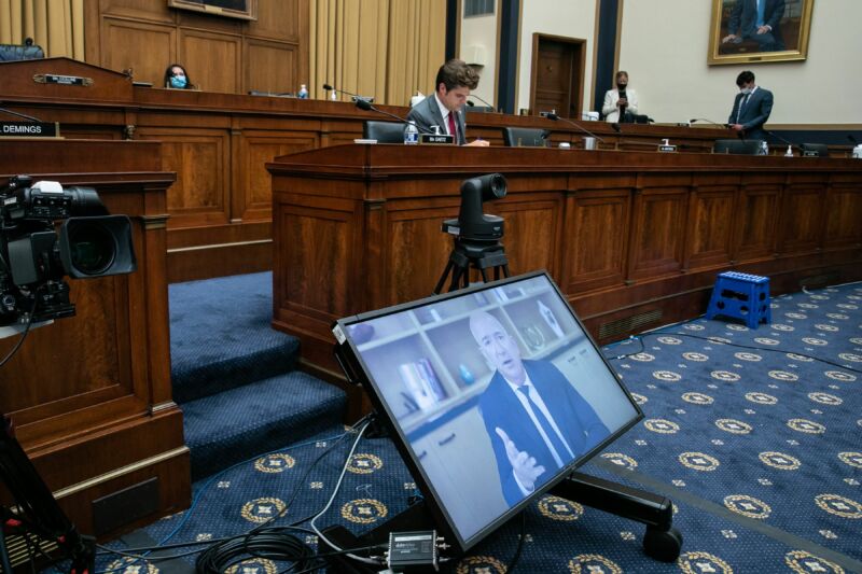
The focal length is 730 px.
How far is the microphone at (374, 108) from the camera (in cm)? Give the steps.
Opposite edges: (351, 97), (433, 133)
True span parallel to the image plane ≈ 38.7 cm
Span in pixels = √((433 - 351)² + (133 - 97)²) = 90 px
Depth = focal length × true span / span in pixels = 730 × 38.7 / 90 = 313.9 cm
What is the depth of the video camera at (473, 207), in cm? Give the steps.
Opposite edges: (481, 175), (481, 242)
True span parallel to the image plane ≈ 19.7 cm
Span in pixels = 242 - 175 = 67 px
Depth = focal length × true span / span in pixels = 730 × 19.7 / 67 = 214.6 cm
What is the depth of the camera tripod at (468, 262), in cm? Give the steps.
Opposite edges: (432, 292), (509, 274)
True span parallel to the image plane ≈ 23.6 cm
Span in pixels = √((509 - 432)² + (292 - 274)²) = 79 px
Depth = focal length × true span / span in pixels = 730 × 23.6 / 79 = 218.1 cm
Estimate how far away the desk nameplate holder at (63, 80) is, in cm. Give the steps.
Opposite edges: (33, 77), (92, 82)
True span parallel to the image plane ≈ 26.8 cm
Span in pixels = √((92 - 33)² + (82 - 77)²) = 59 px
Depth = focal length × true span / span in pixels = 730 × 26.8 / 59 = 331.6 cm
